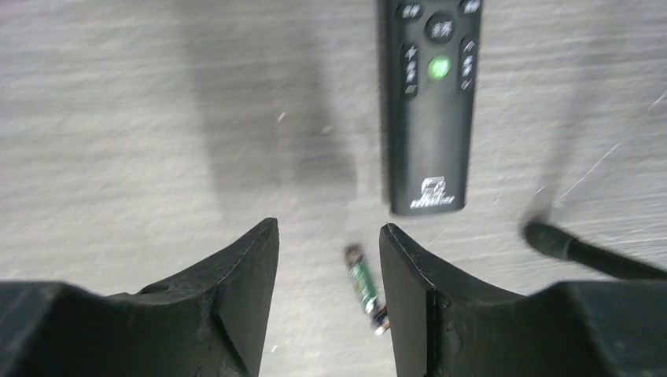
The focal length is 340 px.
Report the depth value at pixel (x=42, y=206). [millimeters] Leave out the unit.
159
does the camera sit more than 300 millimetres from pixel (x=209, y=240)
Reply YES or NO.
NO
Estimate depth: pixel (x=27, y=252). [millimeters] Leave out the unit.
168
